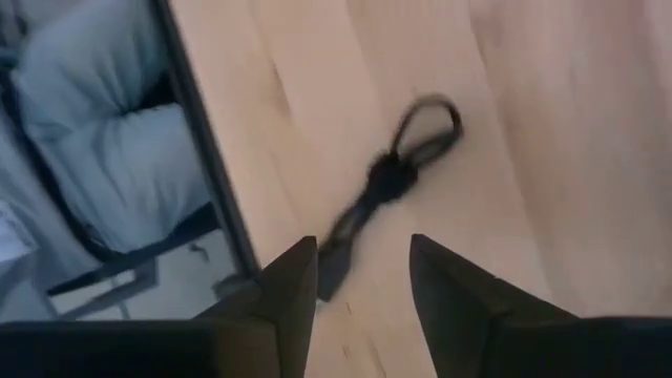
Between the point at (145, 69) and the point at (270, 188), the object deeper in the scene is the point at (145, 69).
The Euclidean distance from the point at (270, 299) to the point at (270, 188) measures 5.3 inches.
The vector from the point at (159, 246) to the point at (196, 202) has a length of 5.2 inches.
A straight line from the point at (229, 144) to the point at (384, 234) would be 4.2 inches long.
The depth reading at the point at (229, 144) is 7.9 inches.
